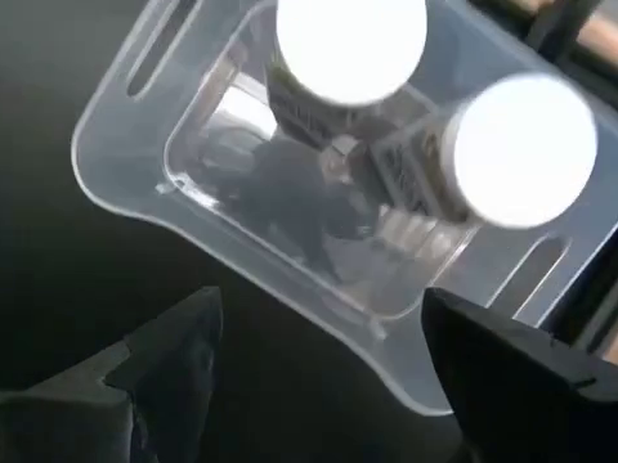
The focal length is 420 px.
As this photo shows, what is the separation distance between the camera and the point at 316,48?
0.124 m

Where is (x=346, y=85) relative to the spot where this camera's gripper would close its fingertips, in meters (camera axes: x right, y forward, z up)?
(0.006, 0.017, 0.063)

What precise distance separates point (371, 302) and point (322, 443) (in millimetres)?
96

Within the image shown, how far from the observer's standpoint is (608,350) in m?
0.254

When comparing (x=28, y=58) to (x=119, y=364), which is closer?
(x=119, y=364)

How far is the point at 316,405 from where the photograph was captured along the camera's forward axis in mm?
257

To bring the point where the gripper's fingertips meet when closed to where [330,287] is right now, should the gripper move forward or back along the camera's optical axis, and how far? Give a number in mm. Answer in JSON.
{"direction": "forward", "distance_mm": 135}

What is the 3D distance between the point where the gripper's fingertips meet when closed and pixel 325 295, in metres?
0.136

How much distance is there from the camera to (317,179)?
237 millimetres

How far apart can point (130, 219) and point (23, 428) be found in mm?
216

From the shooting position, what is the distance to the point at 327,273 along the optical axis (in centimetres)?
24.4

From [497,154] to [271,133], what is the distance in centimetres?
13.2

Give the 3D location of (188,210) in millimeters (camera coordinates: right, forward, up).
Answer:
(-68, 235, 12)

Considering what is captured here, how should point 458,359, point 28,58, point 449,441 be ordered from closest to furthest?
point 458,359
point 28,58
point 449,441

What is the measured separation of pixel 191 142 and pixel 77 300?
0.116 meters

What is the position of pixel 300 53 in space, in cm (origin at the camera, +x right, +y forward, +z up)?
(-0.3, 12.4, 5.2)

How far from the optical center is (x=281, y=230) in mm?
240

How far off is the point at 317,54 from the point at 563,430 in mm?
108

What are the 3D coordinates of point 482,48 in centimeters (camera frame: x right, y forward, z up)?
(9.3, 23.1, 9.8)

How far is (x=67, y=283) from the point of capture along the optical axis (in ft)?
0.788

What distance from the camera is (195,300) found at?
0.311 feet

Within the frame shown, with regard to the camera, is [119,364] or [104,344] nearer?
[119,364]

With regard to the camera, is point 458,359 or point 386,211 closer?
point 458,359

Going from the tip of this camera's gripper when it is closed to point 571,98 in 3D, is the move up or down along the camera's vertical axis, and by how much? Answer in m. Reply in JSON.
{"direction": "up", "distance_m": 0.060}

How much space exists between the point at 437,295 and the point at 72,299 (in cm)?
22.2

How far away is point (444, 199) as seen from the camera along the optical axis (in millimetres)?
149

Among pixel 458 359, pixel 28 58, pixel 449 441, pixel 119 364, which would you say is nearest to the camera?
pixel 119 364
